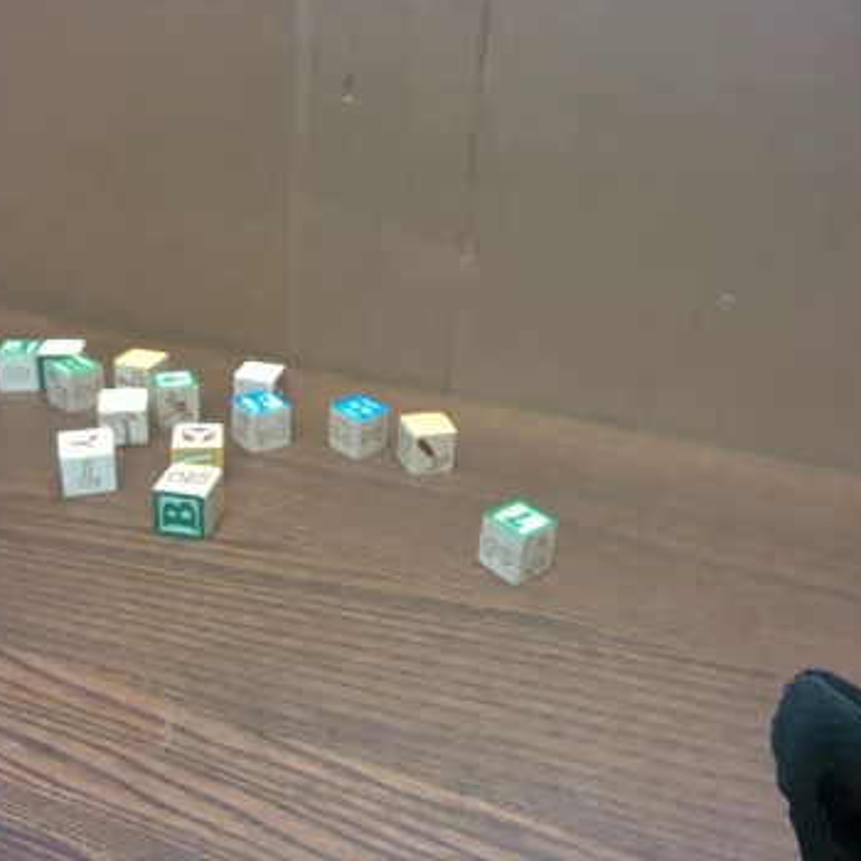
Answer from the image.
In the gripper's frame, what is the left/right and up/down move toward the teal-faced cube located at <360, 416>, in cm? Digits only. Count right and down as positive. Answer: (-2.5, 15.0)
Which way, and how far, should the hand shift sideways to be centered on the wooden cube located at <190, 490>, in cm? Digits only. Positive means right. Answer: -11.3
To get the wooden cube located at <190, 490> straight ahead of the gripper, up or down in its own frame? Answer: down
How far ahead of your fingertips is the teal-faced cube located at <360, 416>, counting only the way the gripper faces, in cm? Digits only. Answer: 41.1
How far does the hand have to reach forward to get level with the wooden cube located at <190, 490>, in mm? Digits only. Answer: 305
